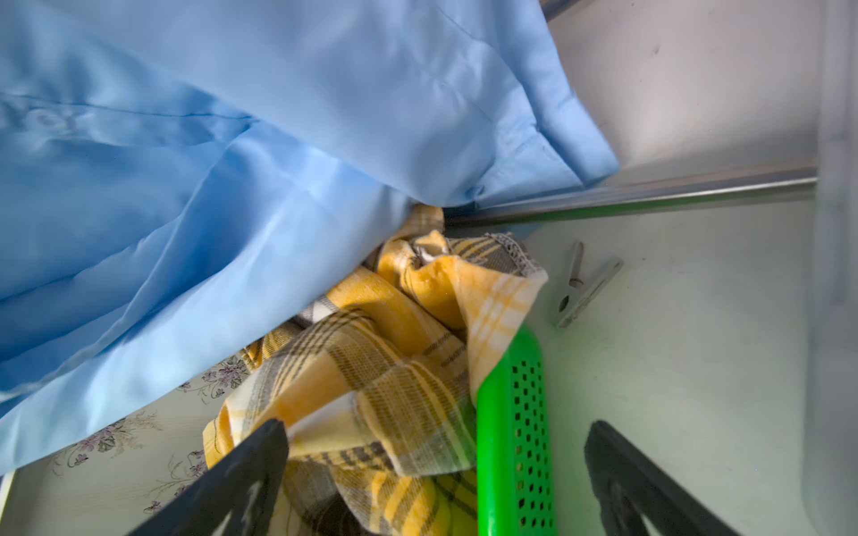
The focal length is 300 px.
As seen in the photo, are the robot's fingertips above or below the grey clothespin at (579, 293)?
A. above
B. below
B
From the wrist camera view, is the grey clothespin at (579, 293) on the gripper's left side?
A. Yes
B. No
B
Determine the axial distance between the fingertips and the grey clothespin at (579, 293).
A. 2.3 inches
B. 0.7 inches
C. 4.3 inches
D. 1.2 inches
C
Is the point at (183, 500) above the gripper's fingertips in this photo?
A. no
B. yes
A
